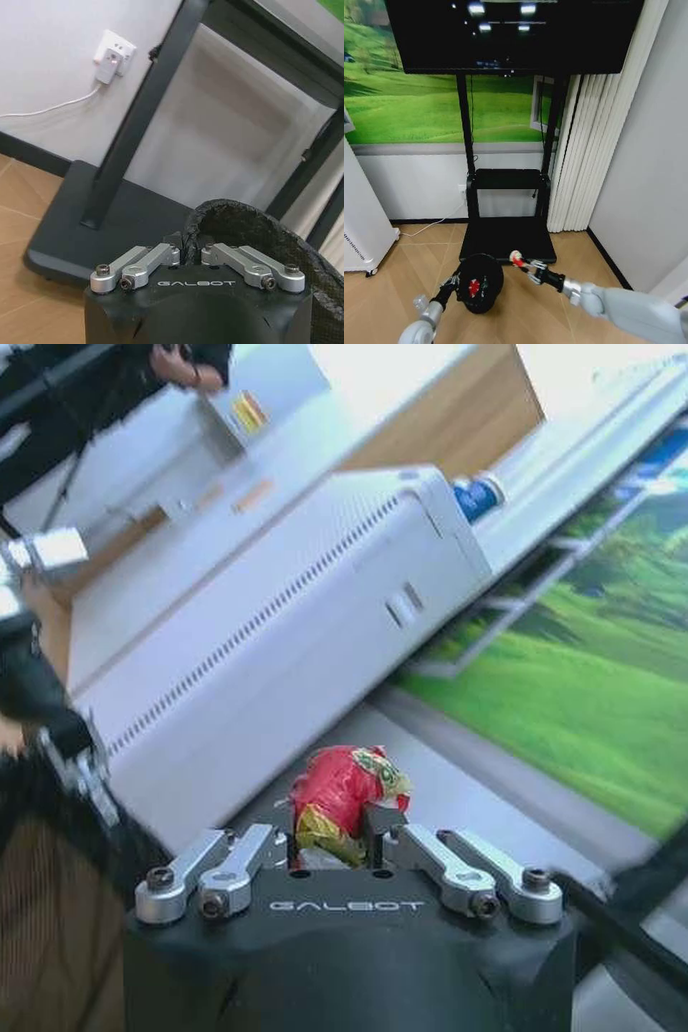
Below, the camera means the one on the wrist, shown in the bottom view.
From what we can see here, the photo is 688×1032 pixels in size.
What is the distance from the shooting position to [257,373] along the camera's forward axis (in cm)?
322.2

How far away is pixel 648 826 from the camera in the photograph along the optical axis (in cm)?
90.3

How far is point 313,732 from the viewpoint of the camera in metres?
1.226

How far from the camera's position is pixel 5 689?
0.365m

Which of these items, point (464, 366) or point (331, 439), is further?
point (331, 439)

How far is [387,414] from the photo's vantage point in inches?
66.19

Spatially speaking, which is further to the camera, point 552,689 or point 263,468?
point 263,468

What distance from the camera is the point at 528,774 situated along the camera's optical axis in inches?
43.46

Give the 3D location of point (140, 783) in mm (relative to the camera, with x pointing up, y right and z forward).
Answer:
(-191, -408, 1092)

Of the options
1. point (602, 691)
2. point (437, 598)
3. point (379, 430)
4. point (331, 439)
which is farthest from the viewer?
point (331, 439)

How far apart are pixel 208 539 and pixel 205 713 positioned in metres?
0.989

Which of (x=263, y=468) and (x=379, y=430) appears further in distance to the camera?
(x=263, y=468)

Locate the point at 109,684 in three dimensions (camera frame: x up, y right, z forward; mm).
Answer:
(9, -602, 1400)

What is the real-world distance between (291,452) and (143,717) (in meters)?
1.433

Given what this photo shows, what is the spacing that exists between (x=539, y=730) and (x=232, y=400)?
9.361 feet

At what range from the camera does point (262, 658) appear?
3.684 feet

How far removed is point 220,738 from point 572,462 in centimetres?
124.2

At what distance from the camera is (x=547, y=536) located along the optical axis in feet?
5.428

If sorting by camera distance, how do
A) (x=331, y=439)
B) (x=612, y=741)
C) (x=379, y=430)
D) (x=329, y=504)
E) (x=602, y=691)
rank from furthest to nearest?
(x=331, y=439), (x=379, y=430), (x=329, y=504), (x=602, y=691), (x=612, y=741)

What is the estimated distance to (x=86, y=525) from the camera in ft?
10.093

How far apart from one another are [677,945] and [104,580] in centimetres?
264.1

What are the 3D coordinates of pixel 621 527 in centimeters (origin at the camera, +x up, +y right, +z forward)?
(41.3, 71.2, 150.6)

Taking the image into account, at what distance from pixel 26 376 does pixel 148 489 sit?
4.475 feet
